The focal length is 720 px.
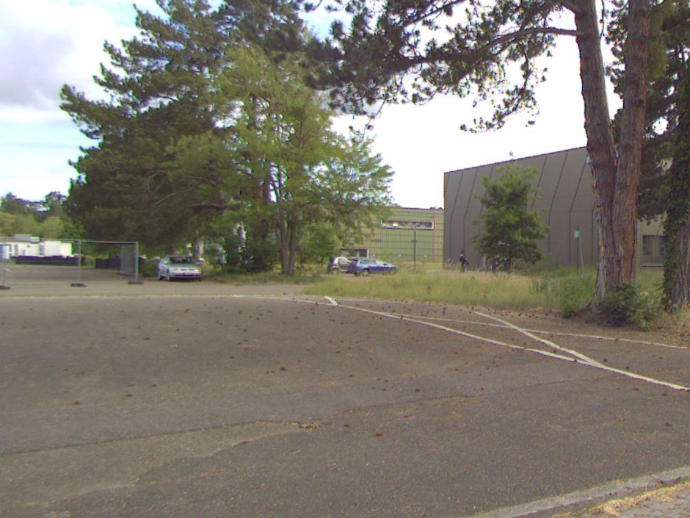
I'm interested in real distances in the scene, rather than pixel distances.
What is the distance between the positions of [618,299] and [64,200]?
140 feet

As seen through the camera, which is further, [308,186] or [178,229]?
[178,229]

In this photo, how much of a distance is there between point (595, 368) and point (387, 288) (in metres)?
14.6

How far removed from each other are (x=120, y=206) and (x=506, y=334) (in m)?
35.9

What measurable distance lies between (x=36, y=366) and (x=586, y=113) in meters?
10.8

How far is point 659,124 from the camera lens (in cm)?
4274

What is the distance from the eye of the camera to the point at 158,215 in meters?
49.4

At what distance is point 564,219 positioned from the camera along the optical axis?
5702cm

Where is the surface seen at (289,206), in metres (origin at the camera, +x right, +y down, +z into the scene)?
(-3.09, -2.96, 43.86)

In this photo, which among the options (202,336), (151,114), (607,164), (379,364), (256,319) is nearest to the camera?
(379,364)

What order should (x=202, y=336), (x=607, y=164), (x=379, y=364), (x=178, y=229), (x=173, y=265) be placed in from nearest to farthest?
(x=379, y=364)
(x=202, y=336)
(x=607, y=164)
(x=173, y=265)
(x=178, y=229)

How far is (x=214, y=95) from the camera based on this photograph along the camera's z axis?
144ft

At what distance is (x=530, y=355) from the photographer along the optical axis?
9410mm

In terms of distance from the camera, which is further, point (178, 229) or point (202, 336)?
point (178, 229)

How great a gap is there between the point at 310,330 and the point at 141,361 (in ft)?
10.5

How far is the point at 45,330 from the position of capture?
37.0 feet

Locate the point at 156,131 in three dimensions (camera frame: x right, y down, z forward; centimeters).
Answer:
(-1104, -735, 4612)

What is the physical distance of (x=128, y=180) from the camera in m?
44.1

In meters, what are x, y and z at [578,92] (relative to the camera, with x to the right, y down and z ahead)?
(4.85, -3.35, 14.48)

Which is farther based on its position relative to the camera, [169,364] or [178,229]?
[178,229]

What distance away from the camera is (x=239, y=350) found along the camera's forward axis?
32.1ft

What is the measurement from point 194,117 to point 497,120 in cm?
2835

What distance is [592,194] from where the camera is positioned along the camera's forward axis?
14.3 metres
